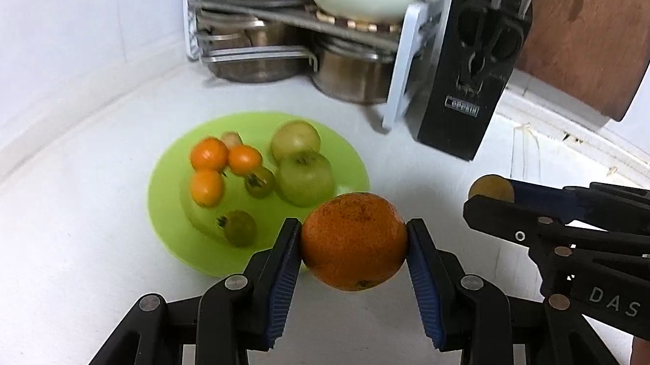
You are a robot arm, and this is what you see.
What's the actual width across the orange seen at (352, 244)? 0.039 m
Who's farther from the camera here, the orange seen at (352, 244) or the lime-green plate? the lime-green plate
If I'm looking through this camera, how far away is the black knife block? 0.275 m
